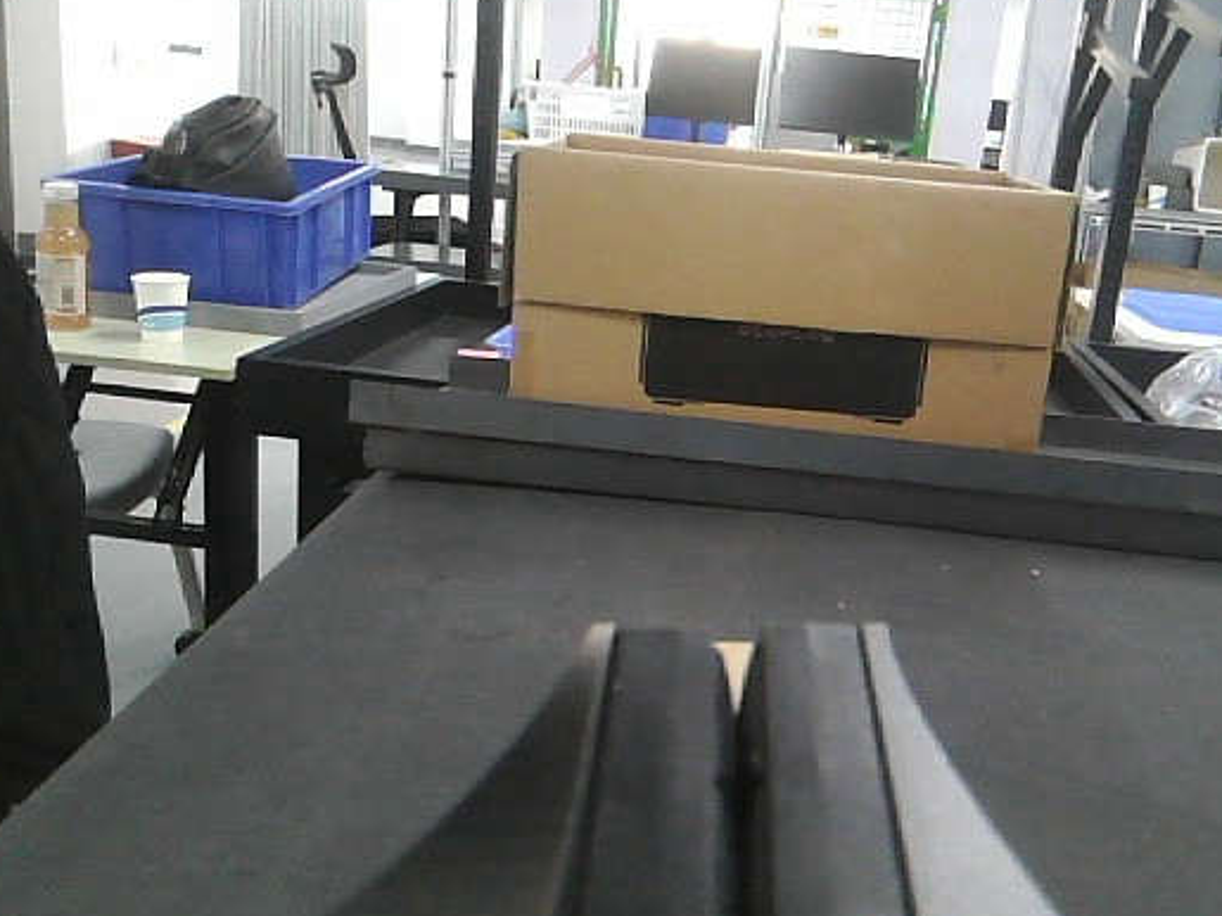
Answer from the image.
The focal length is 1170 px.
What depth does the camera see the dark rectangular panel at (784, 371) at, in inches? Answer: 40.1 inches
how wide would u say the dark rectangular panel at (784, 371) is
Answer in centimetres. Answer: 7.4 centimetres
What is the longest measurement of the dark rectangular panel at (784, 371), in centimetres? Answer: 24.5 centimetres
